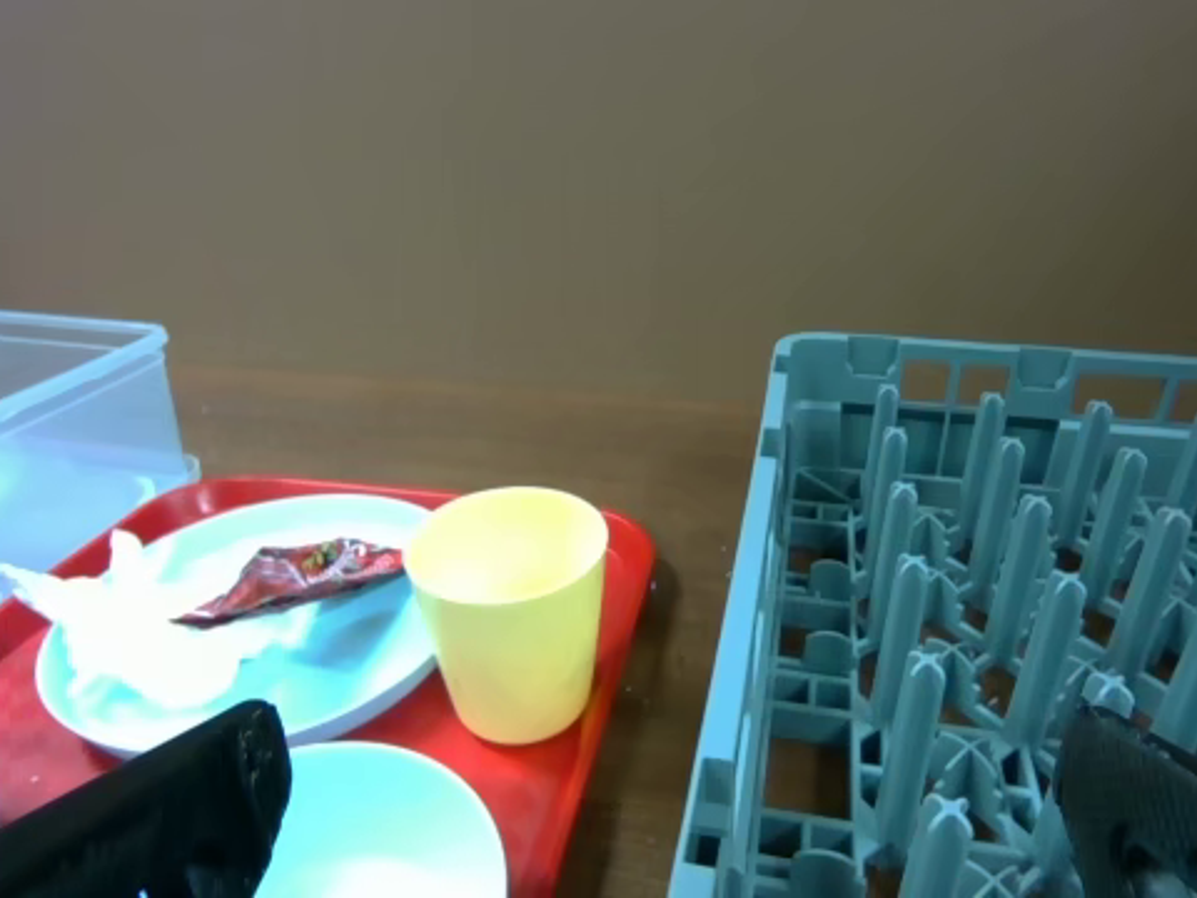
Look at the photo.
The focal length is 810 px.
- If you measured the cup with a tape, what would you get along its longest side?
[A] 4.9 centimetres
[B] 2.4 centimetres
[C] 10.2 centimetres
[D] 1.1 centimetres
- [C] 10.2 centimetres
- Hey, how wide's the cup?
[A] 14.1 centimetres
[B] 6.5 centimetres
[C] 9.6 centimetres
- [B] 6.5 centimetres
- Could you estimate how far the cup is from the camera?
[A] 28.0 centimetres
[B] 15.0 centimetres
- [A] 28.0 centimetres
